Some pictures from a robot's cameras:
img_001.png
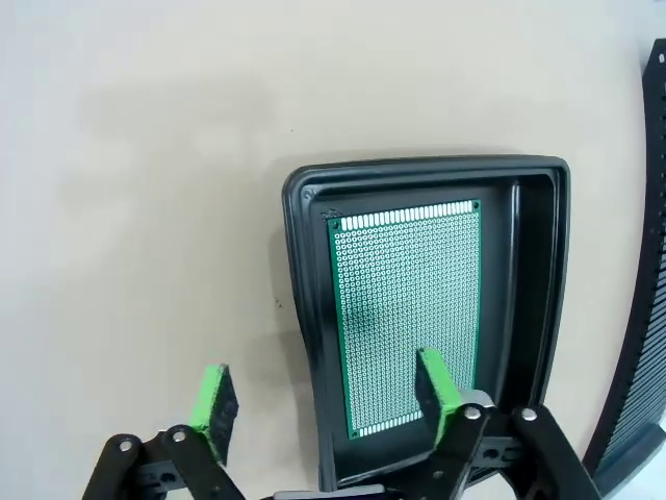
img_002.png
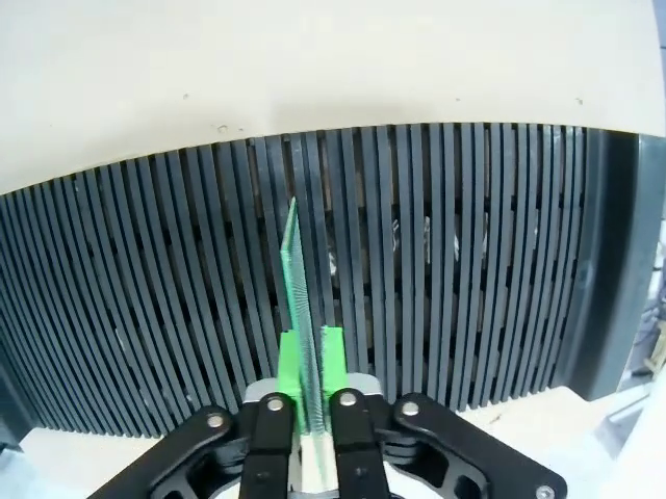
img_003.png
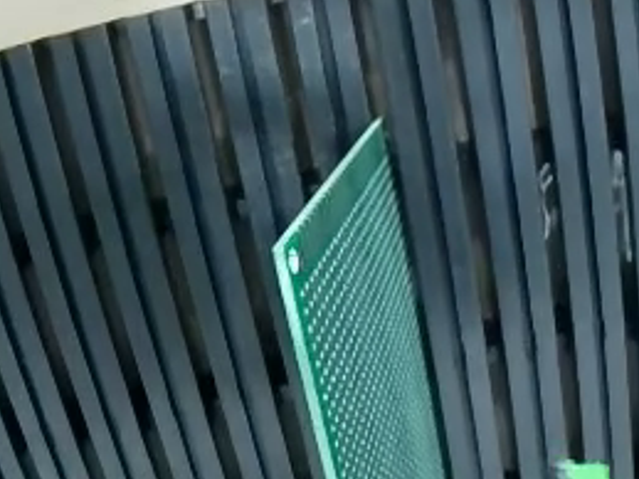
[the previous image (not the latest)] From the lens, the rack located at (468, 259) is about 18 centimetres away.
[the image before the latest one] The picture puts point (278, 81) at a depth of 17 centimetres.
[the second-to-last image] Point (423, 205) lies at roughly 18 centimetres from the camera.
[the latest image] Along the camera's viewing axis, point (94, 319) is 19 centimetres out.
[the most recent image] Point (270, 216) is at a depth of 18 centimetres.
